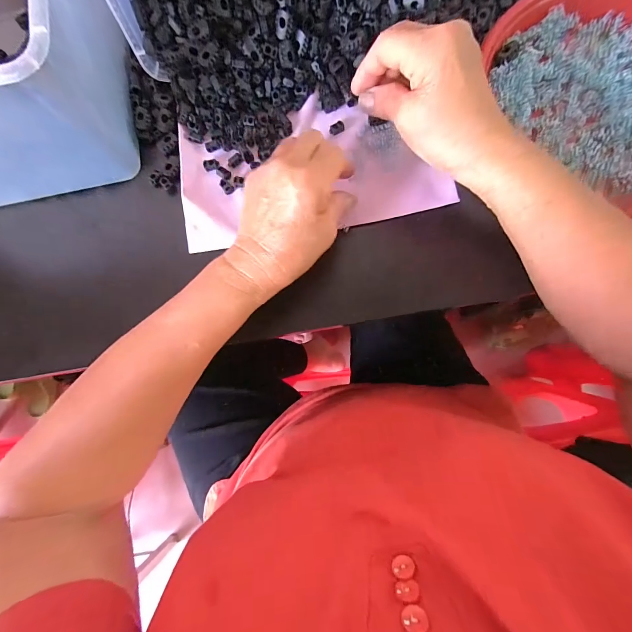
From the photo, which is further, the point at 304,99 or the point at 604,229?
the point at 304,99

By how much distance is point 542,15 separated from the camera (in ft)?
1.02

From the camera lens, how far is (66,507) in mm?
197

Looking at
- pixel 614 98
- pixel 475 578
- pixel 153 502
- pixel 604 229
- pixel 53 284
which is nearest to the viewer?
pixel 475 578

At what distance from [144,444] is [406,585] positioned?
0.645ft

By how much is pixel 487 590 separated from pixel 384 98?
12.52 inches

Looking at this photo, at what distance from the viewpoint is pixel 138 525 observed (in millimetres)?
947

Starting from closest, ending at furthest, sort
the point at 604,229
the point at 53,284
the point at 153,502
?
the point at 604,229 → the point at 53,284 → the point at 153,502

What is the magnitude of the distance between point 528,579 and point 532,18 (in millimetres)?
455

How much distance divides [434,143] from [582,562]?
0.847 ft

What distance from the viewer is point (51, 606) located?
15.8 centimetres

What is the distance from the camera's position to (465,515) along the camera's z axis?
18.7 centimetres

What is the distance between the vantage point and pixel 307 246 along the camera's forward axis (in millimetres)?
237

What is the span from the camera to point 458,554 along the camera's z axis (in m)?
0.17

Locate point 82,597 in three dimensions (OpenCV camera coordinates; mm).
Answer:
(-123, 149, 169)

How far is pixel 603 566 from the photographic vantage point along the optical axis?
0.15 m

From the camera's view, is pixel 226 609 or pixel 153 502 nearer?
pixel 226 609

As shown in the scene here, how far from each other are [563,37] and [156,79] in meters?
0.40

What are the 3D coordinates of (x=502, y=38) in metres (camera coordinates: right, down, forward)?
(0.177, -0.263, 0.304)

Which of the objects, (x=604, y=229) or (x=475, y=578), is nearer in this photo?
(x=475, y=578)

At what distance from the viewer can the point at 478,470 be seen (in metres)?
0.21

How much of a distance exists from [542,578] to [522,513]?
3.4 centimetres

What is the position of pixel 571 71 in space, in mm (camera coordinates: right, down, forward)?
(243, -233, 304)
